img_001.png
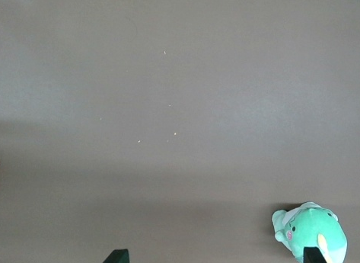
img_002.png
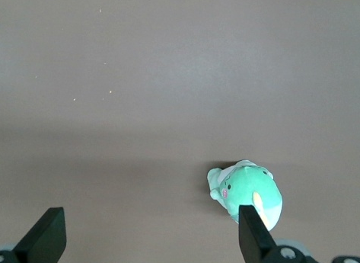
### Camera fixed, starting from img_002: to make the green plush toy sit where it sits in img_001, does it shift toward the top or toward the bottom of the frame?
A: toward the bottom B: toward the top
A: toward the bottom

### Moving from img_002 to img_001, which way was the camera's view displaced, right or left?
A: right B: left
B: left

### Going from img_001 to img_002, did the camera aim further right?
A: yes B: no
A: yes

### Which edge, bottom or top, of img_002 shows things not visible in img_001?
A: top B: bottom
B: bottom

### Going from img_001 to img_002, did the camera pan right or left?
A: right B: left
A: right

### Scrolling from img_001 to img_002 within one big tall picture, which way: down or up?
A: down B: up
A: down

